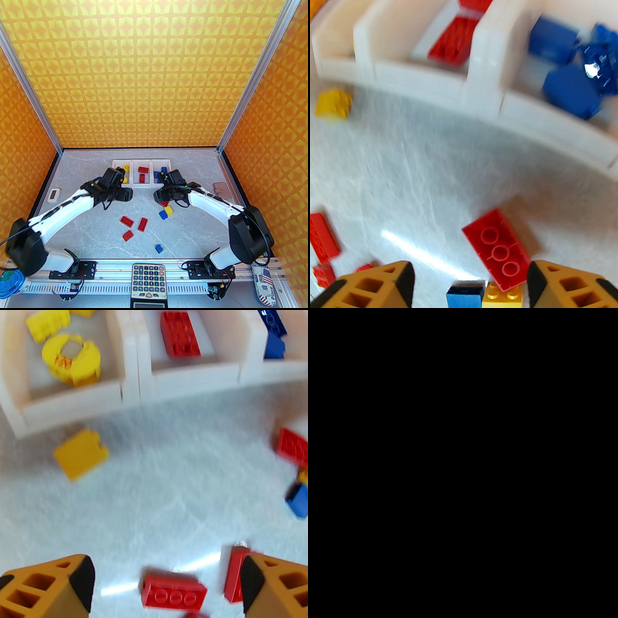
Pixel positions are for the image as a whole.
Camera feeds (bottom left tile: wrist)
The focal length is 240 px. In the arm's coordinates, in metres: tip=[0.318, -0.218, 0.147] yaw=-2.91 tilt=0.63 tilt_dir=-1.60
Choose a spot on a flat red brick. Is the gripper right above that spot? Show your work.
Flat red brick: pixel (173, 595)
Where the gripper would land: (123, 512)
Error right in the picture ≈ 0.045 m
Error up in the picture ≈ -0.088 m
Picture right, in the arm's axes = (cos(yaw), sin(yaw)) = (cos(-2.91), sin(-2.91)) = (-0.973, -0.230)
Picture up, in the arm's axes = (-sin(yaw), cos(yaw)) = (0.230, -0.973)
Move = error right × picture right + error up × picture up = 0.045 × (-0.973, -0.230) + (-0.088) × (0.230, -0.973) = (-0.064, 0.075) m
New position = tip + move = (0.318, -0.218) + (-0.064, 0.075) = (0.254, -0.143) m
Length of the move = √((-0.064)² + 0.075²) = 0.099 m
Lined up (within 0.02 m)? 0.099 ≥ 0.02, so no
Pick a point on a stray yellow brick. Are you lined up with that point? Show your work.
Stray yellow brick: pixel (80, 455)
Where the gripper would land: (123, 512)
Error right in the picture ≈ -0.040 m
Error up in the picture ≈ 0.053 m
Picture right, in the arm's axes = (cos(yaw), sin(yaw)) = (cos(-2.91), sin(-2.91)) = (-0.973, -0.230)
Picture up, in the arm's axes = (-sin(yaw), cos(yaw)) = (0.230, -0.973)
Move = error right × picture right + error up × picture up = -0.040 × (-0.973, -0.230) + 0.053 × (0.230, -0.973) = (0.051, -0.042) m
New position = tip + move = (0.318, -0.218) + (0.051, -0.042) = (0.369, -0.260) m
Length of the move = √(0.051² + (-0.042)²) = 0.066 m
Lined up (within 0.02 m)? 0.066 ≥ 0.02, so no
